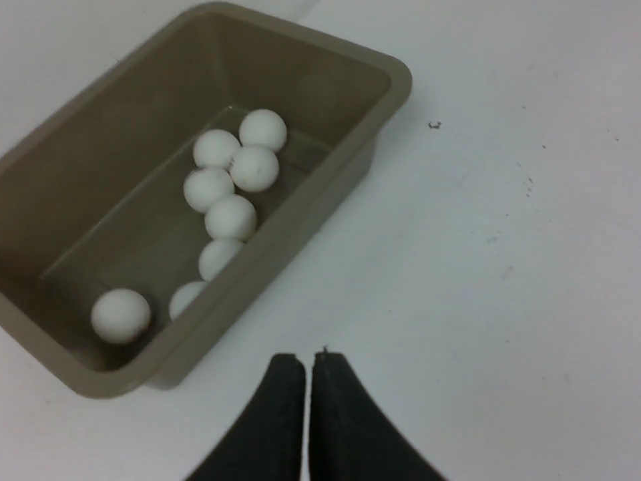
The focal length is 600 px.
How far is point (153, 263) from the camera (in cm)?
49.2
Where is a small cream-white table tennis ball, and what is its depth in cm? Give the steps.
Location: (120, 316)
Edges: (97, 334), (142, 297)
Apparent size = √((142 - 97)² + (334 - 297)²) = 58 px
Actual size ≈ 4.0 cm
Distance from the camera = focal length · actual size / apparent size = 600 · 4.0 / 58 = 41.4 cm
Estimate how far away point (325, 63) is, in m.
0.450
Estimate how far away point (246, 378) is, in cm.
41.4
